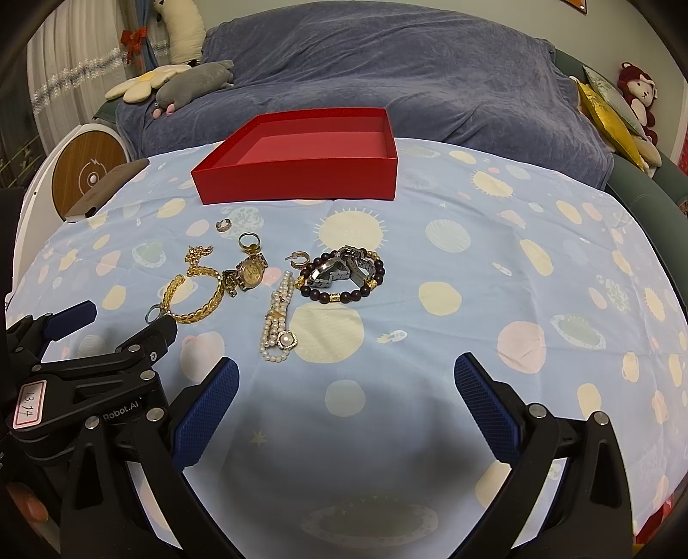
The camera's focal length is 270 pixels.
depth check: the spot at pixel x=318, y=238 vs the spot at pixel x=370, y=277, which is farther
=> the spot at pixel x=318, y=238
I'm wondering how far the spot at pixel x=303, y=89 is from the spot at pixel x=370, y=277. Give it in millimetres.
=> 917 millimeters
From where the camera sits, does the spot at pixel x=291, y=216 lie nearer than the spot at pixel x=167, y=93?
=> yes
